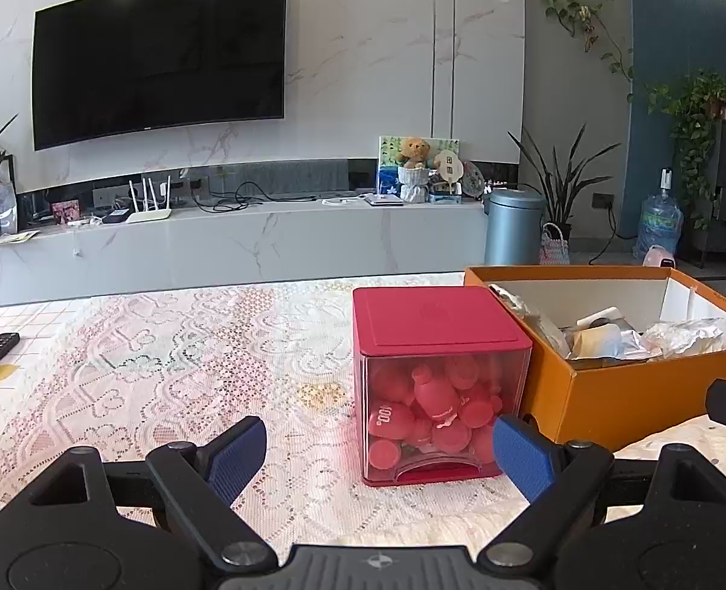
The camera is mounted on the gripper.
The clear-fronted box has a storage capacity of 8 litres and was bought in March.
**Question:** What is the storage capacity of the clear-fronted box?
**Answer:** Its storage capacity is 8 litres.

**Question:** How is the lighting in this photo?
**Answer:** Bright and fairly even

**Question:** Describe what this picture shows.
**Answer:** A black gripper with blue pads faces a red clear-fronted box and an open orange box on a lace-covered surface, with a living room behind.

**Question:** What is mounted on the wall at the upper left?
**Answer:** A black TV

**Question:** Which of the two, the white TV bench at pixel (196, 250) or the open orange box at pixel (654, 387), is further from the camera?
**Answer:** the white TV bench

